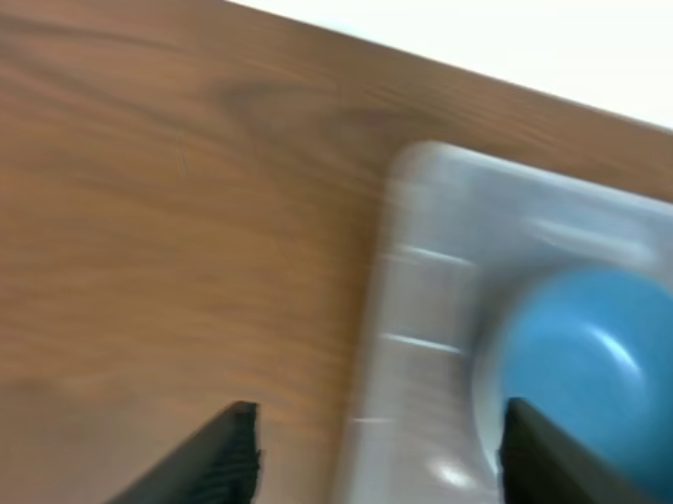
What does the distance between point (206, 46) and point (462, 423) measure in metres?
0.380

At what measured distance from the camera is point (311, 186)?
399 mm

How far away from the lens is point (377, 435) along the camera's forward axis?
1.131ft

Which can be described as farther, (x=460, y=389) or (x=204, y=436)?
(x=460, y=389)

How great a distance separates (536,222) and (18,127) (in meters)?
0.428

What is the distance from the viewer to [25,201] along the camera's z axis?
1.208 feet

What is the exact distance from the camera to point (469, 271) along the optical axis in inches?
15.41

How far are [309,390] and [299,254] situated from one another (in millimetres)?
103

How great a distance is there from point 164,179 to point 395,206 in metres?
0.186

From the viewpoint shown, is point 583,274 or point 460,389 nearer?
point 583,274

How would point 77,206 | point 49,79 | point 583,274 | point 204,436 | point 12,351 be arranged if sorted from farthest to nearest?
point 49,79 → point 77,206 → point 12,351 → point 583,274 → point 204,436

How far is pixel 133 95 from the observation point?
40.6 cm

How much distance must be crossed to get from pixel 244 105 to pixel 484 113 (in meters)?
0.218

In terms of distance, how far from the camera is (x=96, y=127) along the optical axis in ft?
1.289

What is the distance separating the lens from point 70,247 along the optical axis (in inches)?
14.24

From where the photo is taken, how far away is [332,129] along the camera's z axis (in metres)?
0.418

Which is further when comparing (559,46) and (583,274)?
(559,46)

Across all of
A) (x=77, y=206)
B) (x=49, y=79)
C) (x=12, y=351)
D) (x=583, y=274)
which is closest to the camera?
(x=583, y=274)

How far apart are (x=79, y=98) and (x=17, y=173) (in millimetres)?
77

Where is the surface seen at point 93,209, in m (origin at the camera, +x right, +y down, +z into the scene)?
(-0.181, -0.032, 0.372)

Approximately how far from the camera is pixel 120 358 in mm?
342

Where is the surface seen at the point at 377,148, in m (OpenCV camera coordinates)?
(0.037, -0.090, 0.417)

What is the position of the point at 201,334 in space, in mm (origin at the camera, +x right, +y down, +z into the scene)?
(-96, 60, 353)
